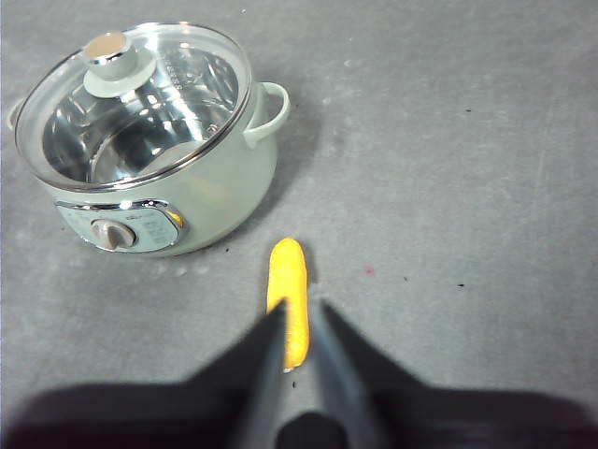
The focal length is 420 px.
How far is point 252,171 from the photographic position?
426mm

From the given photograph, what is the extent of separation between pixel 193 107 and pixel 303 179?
6.08 inches

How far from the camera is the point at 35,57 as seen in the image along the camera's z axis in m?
0.732

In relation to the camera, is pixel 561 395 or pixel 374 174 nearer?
pixel 561 395

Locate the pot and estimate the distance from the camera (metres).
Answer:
[225,200], 0.412 metres

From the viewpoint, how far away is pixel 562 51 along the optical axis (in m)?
0.562

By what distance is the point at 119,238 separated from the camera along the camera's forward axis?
0.390m

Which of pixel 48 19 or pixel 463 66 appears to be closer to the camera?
pixel 463 66

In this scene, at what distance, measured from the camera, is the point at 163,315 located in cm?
43.2

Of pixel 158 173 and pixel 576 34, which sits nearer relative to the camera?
pixel 158 173

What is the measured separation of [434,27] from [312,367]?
520 mm

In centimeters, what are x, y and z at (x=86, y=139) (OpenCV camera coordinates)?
(-24.0, -9.1, 46.2)

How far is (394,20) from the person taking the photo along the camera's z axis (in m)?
0.652

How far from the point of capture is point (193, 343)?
411 mm

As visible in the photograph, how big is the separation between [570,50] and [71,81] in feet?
2.020

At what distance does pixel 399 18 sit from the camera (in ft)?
2.145

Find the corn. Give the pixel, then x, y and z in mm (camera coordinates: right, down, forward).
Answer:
[287, 282], at (-18, 56, 396)

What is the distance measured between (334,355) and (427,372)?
0.310m

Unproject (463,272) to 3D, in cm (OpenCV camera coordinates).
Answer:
(15.3, 4.8, 41.2)
